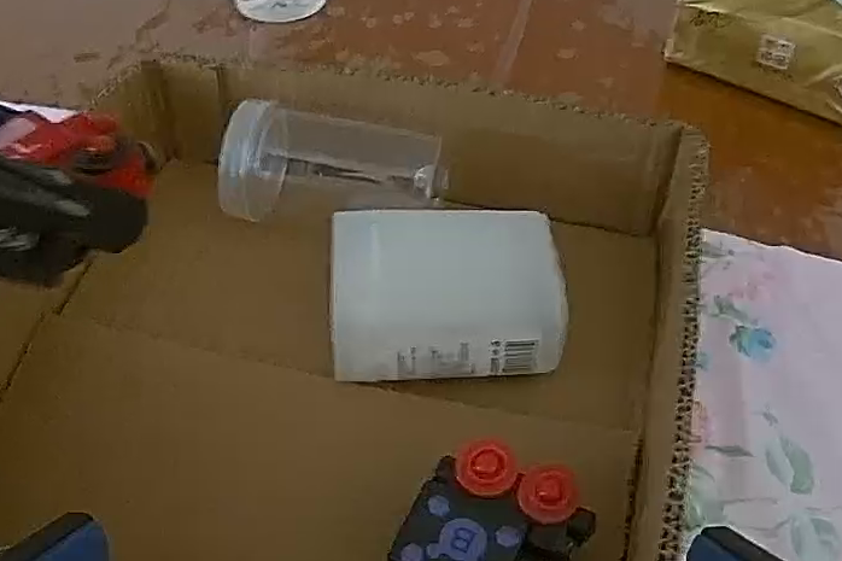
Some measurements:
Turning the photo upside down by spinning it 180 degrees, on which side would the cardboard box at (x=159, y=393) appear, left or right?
Right
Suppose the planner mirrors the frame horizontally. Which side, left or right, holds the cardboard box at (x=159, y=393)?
Right
